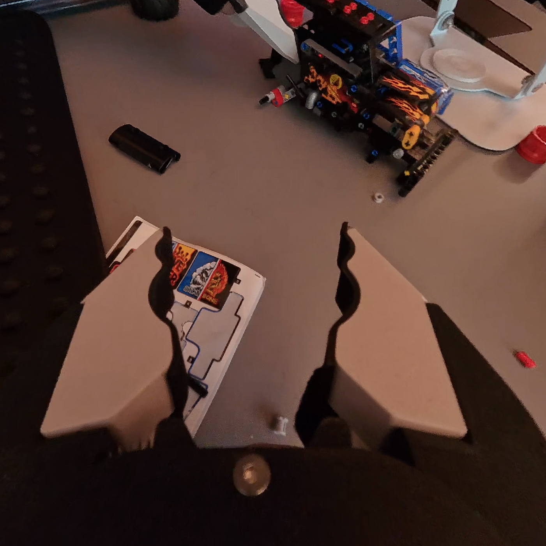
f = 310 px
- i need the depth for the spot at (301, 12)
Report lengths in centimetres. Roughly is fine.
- roughly 37 cm
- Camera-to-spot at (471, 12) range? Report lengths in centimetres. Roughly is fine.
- roughly 45 cm
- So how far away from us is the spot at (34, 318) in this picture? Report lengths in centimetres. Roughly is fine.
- roughly 16 cm
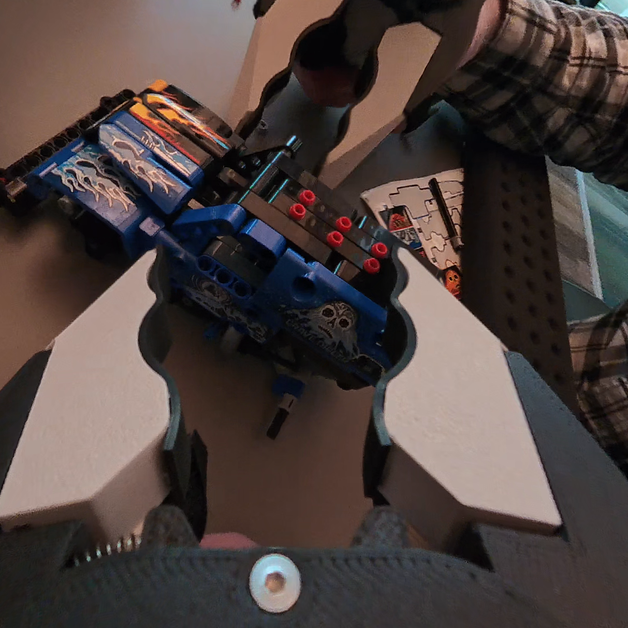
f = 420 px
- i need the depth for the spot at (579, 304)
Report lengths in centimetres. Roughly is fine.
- roughly 57 cm
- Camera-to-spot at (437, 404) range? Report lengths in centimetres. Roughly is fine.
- roughly 8 cm
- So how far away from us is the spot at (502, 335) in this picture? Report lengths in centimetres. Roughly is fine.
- roughly 29 cm
